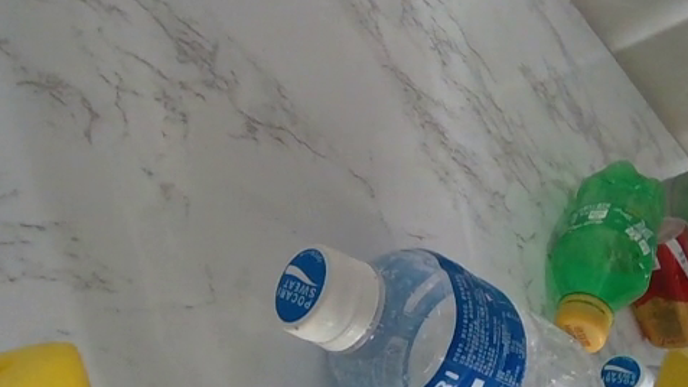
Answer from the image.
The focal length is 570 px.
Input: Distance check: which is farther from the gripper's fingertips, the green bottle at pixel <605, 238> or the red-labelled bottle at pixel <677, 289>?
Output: red-labelled bottle
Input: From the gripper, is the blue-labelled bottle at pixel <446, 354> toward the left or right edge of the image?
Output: right
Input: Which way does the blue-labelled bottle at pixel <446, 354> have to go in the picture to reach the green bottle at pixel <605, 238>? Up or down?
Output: up
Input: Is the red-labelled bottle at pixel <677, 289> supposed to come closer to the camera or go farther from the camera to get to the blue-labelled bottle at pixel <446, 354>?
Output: closer
